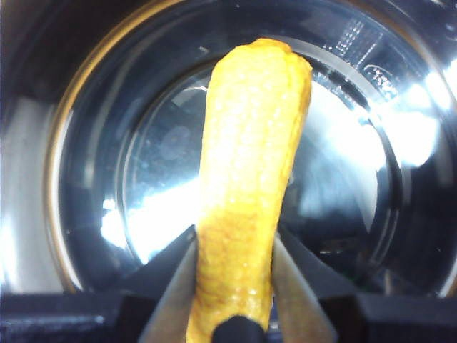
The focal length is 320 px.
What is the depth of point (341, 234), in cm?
16.5
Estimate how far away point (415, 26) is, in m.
0.117
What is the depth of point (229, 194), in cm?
11.3
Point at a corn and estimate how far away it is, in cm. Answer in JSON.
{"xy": [250, 179], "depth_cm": 11.2}
